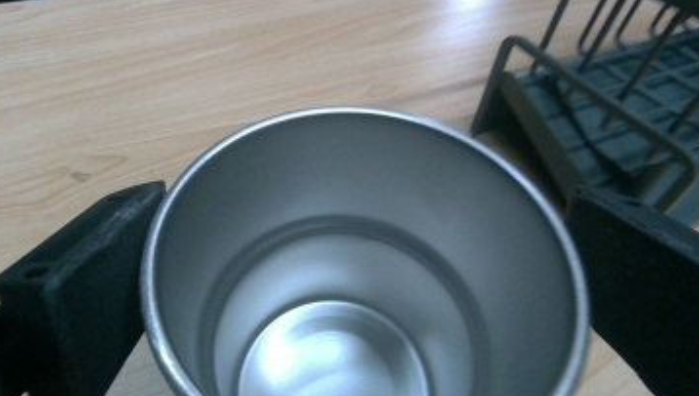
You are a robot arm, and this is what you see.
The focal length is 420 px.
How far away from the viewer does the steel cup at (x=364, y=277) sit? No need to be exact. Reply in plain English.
The camera depth at the steel cup at (x=364, y=277) is 122 mm.
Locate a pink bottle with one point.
No pink bottle in view, so I can't say.
